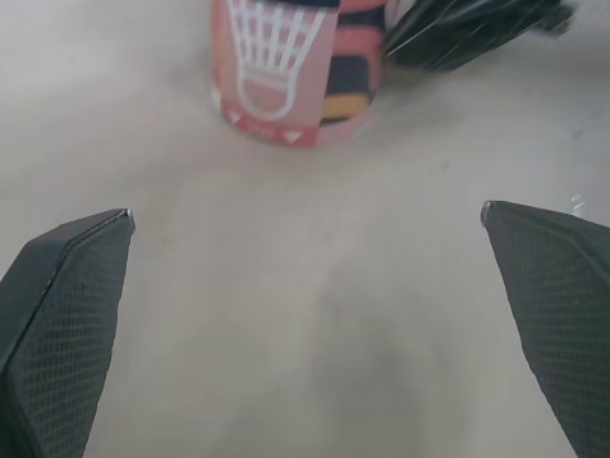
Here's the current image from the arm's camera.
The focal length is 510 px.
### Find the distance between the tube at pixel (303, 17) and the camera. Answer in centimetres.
About 14.6 cm

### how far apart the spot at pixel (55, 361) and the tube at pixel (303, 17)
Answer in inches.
About 4.7 in

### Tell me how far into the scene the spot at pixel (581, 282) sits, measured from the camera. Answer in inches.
About 2.9 in

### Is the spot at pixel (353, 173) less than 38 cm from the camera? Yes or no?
Yes

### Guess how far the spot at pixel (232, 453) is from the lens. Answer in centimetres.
About 10.4 cm

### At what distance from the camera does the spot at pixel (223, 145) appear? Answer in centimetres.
About 17.6 cm

